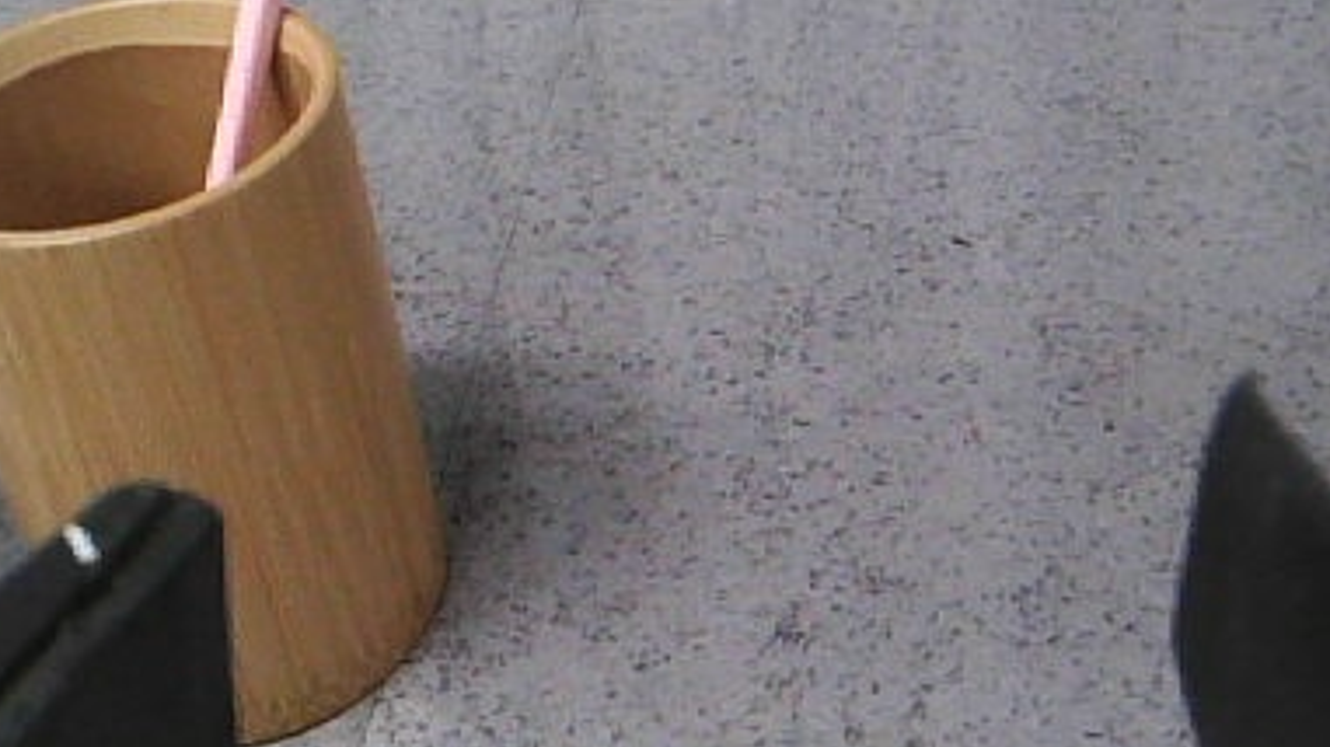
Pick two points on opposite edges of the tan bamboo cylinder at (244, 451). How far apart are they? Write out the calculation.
Real size ≈ 14.9 cm
Edges: (59, 16), (351, 704)
Size in the image = √((351 − 59)² + (704 − 16)²) = 747 px
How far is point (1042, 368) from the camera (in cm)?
41.4
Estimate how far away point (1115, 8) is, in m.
0.54
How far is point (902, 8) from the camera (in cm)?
55.6
